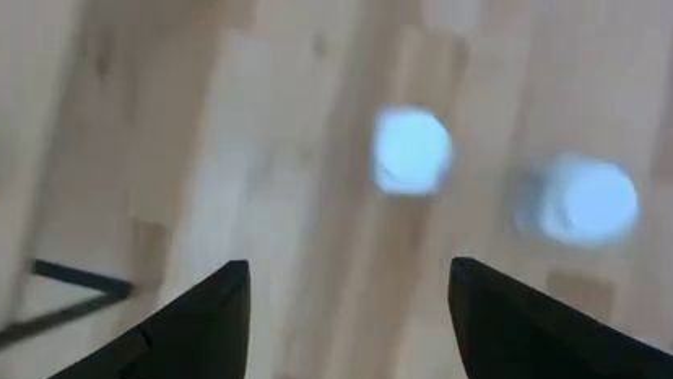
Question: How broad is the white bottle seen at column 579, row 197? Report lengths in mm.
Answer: 50

